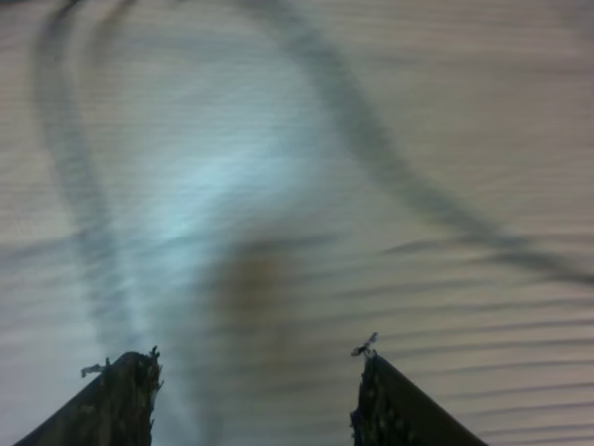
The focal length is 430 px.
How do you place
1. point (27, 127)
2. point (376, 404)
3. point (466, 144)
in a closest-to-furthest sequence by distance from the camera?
point (376, 404) < point (27, 127) < point (466, 144)

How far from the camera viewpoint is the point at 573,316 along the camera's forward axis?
218 millimetres

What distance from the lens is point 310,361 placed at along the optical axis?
202mm

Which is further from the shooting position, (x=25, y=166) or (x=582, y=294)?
(x=582, y=294)

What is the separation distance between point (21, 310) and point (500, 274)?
0.225 meters

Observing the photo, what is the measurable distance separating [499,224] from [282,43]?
13.5cm

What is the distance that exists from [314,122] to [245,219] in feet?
0.182

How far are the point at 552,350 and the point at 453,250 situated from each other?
0.226 feet

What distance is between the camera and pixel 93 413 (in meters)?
0.062

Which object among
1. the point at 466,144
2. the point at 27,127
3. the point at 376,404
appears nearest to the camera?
the point at 376,404

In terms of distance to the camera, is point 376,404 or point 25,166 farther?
point 25,166

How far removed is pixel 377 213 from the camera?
206mm

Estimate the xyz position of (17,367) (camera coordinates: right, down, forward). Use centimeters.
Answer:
(-12.8, 6.6, 18.5)

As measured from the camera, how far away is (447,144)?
0.689ft

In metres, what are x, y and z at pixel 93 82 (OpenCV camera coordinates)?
(-0.094, -0.065, 0.189)

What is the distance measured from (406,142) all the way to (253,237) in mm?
85

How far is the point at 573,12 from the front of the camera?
8.57 inches

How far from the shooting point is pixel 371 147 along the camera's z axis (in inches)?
8.09

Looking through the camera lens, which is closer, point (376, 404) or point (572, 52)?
point (376, 404)

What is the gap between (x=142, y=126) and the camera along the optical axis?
0.630 ft

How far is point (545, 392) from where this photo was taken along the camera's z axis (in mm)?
216

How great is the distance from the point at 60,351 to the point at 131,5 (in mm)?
163

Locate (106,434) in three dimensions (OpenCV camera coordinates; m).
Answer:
(-0.029, 0.032, 0.062)
